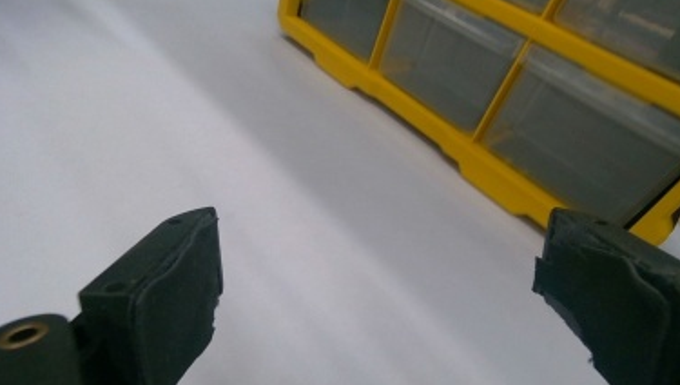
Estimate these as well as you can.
depth reading for point column 387, row 226 (centimetres): 24.6
depth to point column 100, row 55 (centimetres): 30.3
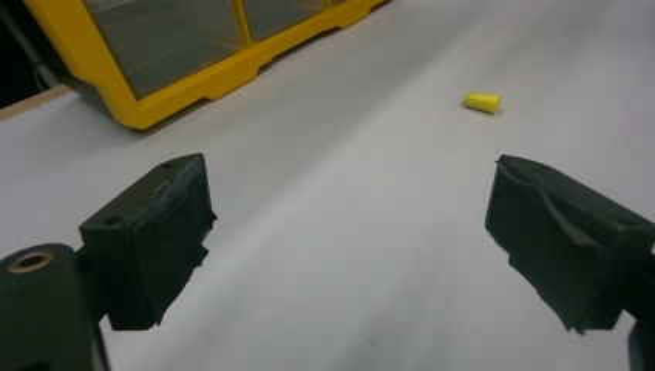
depth reading for point column 187, row 238 (centimetres): 8.4
depth to point column 396, row 91 (centimetres): 28.5
